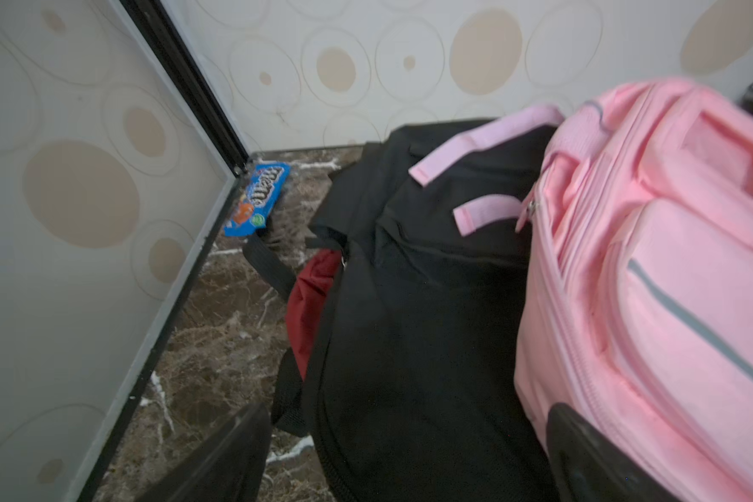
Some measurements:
(1) How much do the fingers need to go left or right to get in line with the blue candy packet near (270, 173)?
Solution: Left 19.9 centimeters
(2) Forward distance along the approach axis, fingertips to the blue candy packet near (270, 173)?
Solution: ~36.6 centimeters
